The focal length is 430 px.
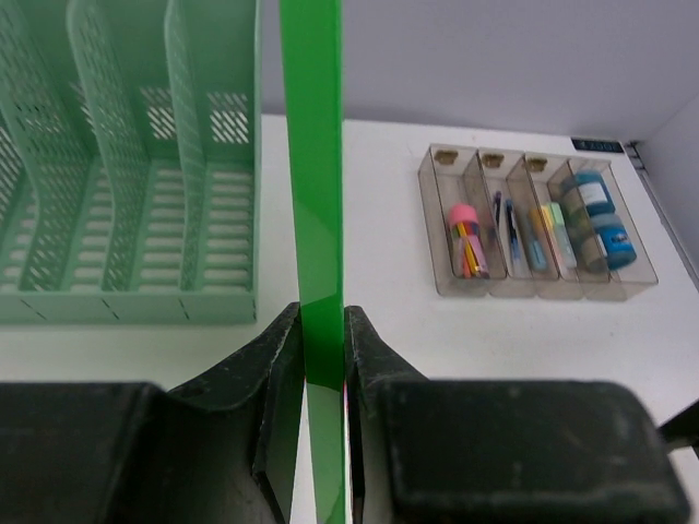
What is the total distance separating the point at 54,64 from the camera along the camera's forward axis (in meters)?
0.485

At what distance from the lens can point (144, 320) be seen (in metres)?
0.516

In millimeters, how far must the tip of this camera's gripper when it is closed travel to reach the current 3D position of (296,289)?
434

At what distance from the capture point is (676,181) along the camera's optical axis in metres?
0.798

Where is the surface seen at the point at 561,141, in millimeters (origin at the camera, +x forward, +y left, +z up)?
(813, -421, 239)

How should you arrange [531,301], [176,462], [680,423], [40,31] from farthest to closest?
[531,301], [40,31], [680,423], [176,462]

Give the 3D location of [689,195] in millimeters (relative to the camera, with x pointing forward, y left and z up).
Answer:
(774, -636, 128)

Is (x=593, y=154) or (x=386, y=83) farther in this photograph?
(x=593, y=154)

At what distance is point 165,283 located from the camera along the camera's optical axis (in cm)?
55.0

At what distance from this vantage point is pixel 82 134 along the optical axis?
577 mm

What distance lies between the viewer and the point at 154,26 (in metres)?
0.461

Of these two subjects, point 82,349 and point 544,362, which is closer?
point 82,349

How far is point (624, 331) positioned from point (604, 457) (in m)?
0.727

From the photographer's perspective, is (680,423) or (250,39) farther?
(250,39)

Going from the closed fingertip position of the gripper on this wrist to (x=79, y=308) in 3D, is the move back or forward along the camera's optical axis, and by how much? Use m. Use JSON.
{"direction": "forward", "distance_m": 0.322}

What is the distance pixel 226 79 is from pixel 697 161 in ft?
2.688

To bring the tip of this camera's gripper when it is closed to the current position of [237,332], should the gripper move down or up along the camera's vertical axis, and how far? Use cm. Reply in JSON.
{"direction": "down", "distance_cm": 6.7}

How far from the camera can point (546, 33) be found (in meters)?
0.635

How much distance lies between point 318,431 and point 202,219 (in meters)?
0.517

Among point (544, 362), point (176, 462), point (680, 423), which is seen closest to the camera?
point (176, 462)

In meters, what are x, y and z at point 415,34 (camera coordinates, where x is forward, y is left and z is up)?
(0.621, -0.108, 0.338)

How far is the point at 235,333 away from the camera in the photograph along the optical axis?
538 millimetres

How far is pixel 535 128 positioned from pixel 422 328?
1.599 feet

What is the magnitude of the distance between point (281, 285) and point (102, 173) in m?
0.308

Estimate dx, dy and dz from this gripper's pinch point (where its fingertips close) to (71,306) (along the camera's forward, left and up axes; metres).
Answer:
(0.317, 0.291, -0.027)

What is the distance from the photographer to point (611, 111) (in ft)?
2.577

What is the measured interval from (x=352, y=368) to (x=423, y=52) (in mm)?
668
